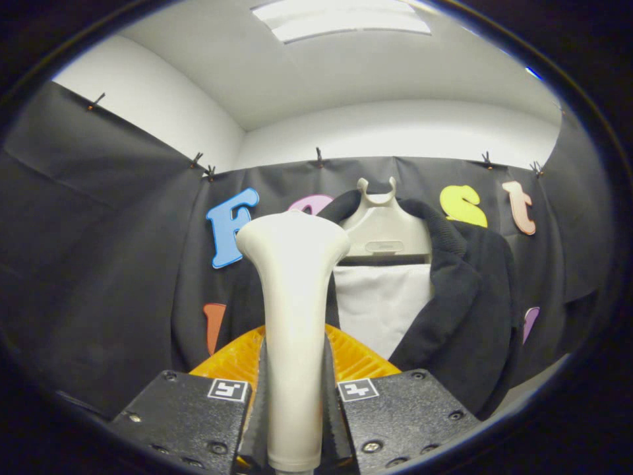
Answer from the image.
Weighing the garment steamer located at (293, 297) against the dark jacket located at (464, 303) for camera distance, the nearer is the garment steamer.
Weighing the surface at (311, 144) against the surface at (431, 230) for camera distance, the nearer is the surface at (431, 230).
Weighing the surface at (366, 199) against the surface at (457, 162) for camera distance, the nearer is the surface at (366, 199).
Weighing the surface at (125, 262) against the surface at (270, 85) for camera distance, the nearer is the surface at (125, 262).
